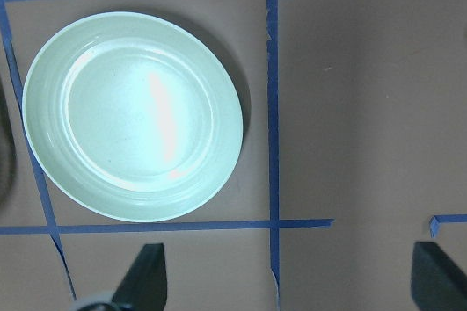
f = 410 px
- State the lateral offset of the plate at (133, 117) with respect to the gripper tips. Give it in mm.
- About 134 millimeters to the left.
- Determine if the end effector, advanced 400 millimeters along its pointing direction, would still be short of the plate at (133, 117).
- no
